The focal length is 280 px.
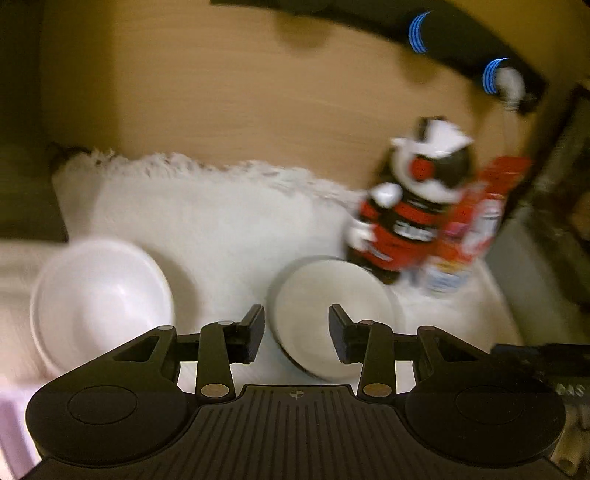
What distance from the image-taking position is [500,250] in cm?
39.4

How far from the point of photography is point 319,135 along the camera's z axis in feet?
1.097

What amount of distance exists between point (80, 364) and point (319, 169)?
38.8 centimetres

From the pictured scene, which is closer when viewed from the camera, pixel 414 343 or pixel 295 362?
pixel 414 343

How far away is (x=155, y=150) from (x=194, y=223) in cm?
11.2

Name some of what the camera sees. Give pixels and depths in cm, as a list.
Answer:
- white fluffy cloth [221,221]: 32.5 cm
- white bowl [99,295]: 25.7 cm

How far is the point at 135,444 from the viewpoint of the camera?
0.118ft

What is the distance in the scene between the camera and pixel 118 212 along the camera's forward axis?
0.913 ft

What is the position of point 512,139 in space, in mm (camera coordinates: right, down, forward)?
(380, -176, 353)

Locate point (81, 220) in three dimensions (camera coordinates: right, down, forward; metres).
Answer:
(-0.257, -0.022, 0.254)

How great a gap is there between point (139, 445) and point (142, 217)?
30.3 centimetres

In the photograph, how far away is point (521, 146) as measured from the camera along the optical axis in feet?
1.192

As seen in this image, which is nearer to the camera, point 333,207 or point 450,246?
point 450,246

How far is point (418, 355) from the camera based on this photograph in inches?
3.15

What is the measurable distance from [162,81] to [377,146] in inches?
11.35

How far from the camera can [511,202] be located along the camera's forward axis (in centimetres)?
37.1

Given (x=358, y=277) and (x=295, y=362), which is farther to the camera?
(x=358, y=277)

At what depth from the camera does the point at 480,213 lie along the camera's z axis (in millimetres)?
302
